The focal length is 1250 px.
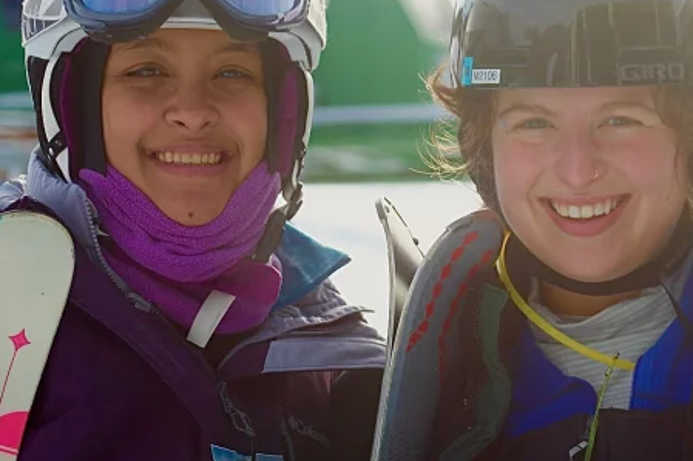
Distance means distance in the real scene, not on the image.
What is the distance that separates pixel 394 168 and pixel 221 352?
13609 mm

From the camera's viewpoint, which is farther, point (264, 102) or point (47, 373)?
point (264, 102)

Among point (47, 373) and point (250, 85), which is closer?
point (47, 373)

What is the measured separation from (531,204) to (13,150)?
1323 centimetres

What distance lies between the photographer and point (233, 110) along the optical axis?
270 centimetres

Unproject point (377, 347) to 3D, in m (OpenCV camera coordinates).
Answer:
(0.07, 0.25, 2.69)

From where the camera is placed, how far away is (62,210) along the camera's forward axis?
2.62 meters

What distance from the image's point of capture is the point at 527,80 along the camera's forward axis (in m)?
2.33

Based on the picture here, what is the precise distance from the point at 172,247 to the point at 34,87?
60 centimetres

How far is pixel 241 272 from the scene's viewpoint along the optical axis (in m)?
2.67

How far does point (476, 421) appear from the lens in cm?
229

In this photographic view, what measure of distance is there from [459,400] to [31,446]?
0.80m

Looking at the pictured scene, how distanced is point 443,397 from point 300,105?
2.94ft

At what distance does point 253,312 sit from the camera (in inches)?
102

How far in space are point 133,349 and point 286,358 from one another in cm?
33

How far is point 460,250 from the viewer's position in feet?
8.05

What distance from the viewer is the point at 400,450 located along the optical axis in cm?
232

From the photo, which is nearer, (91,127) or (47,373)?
(47,373)

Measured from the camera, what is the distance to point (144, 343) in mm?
2380

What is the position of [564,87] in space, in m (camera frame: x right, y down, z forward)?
(0.40, -0.27, 2.29)

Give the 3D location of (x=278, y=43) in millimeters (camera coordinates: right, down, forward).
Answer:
(-155, -429, 2901)
